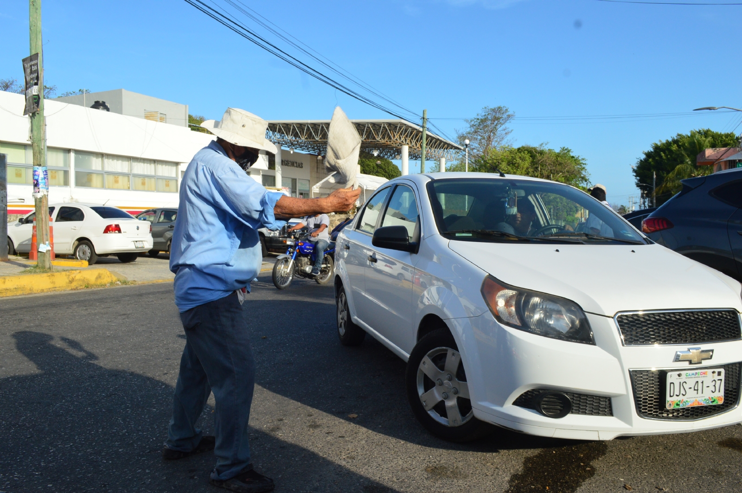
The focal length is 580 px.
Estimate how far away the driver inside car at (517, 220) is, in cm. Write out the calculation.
Edge pixels: (528, 198), (501, 231)
Actual span: about 28.9 cm
Span in pixels = sqrt((528 - 501)^2 + (231 - 198)^2) = 43 px
Depth = focal length * actual span / span in pixels = 580 * 28.9 / 43 = 389.8 cm
